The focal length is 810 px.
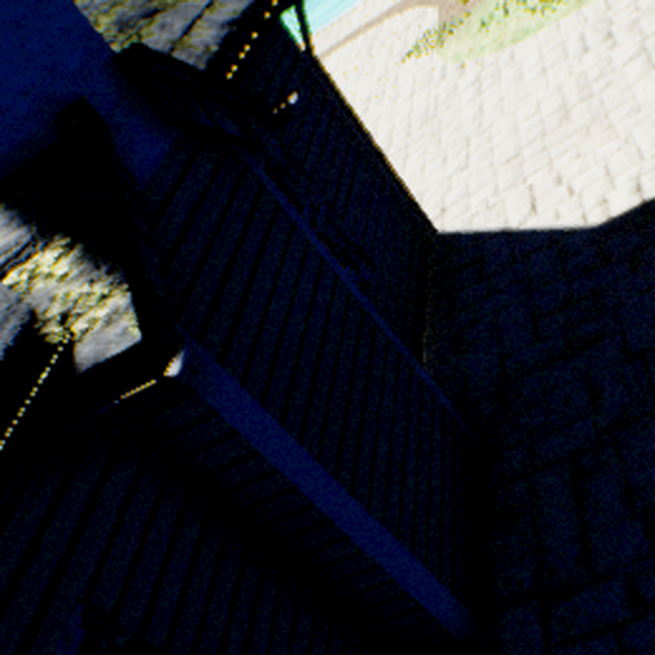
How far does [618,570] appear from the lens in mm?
4982

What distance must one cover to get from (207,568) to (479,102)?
1015 centimetres

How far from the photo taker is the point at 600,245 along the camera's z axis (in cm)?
782

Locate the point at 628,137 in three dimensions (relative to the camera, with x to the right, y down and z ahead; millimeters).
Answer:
(3542, -2200, 9062)

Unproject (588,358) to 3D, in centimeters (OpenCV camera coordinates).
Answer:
(229, 28, 670)

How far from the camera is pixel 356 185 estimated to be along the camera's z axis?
8.94 m

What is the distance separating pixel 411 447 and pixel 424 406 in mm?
584

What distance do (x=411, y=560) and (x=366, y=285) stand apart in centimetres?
351

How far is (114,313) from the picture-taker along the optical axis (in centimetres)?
372

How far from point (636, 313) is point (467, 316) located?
2.08 m

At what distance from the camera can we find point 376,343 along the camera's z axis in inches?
238

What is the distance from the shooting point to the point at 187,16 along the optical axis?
24.6 feet

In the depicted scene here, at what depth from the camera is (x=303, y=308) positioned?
5353mm

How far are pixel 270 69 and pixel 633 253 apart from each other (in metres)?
4.00

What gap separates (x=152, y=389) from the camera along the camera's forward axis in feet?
11.5

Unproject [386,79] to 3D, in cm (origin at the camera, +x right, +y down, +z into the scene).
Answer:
(137, -507, 1702)

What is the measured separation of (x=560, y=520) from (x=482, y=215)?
5129mm

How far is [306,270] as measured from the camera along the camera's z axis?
563cm
